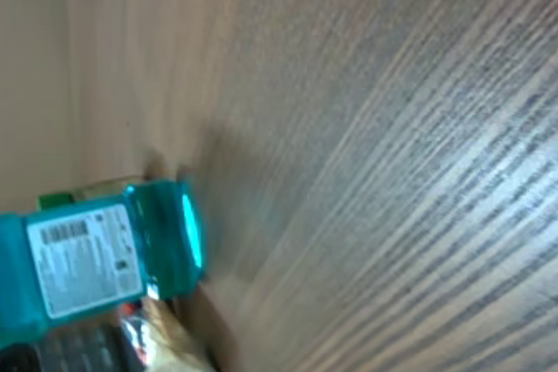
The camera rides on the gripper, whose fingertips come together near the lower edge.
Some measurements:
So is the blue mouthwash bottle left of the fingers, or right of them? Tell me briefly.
The answer is left.
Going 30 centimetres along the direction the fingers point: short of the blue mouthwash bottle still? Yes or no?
No.
